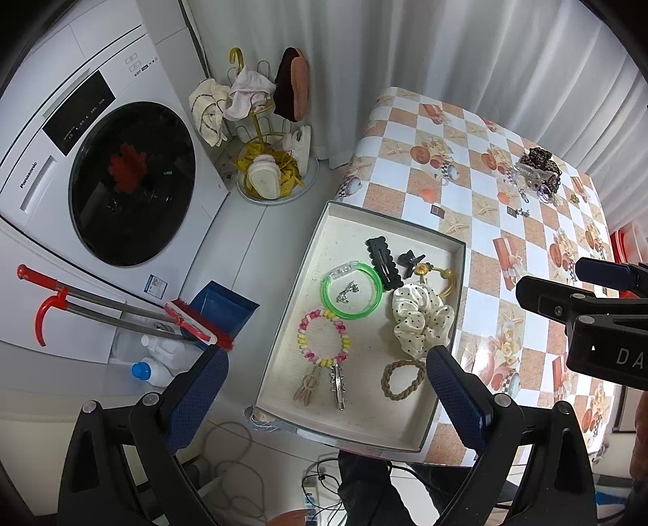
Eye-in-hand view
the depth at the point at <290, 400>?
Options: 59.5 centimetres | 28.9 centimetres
28.9 centimetres
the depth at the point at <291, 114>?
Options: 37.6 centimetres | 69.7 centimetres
69.7 centimetres
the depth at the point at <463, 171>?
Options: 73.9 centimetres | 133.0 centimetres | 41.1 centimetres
41.1 centimetres
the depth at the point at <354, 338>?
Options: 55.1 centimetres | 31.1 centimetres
31.1 centimetres
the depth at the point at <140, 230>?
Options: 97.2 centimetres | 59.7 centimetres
59.7 centimetres
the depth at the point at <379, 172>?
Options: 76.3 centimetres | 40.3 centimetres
40.3 centimetres
